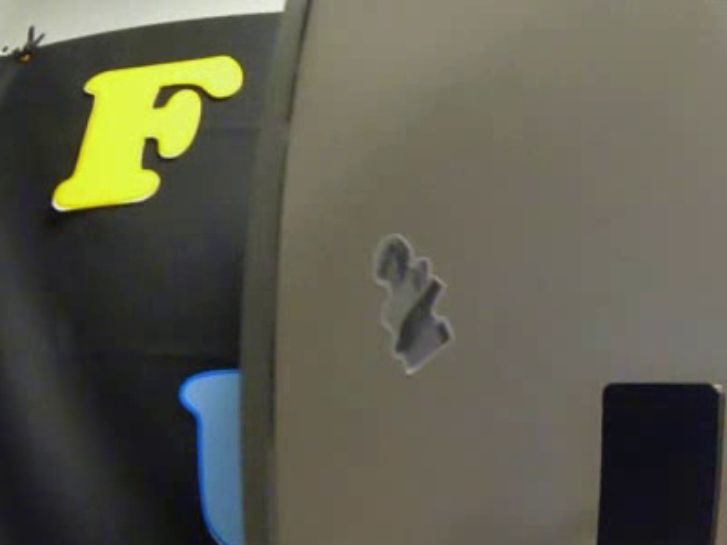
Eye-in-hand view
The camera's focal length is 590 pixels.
Prompt: Please compute the straight-line distance between the spot at pixel 285,431 and the spot at pixel 316,511. Report lengths in cm.
Response: ~5.0 cm.

Prompt: Which of the two, the spot at pixel 316,511 or the spot at pixel 170,416, is further from the camera?
Response: The spot at pixel 170,416.

Prompt: How far is the spot at pixel 19,155 from where the picture was taken? Report lengths in cm.
Response: ~88.4 cm.

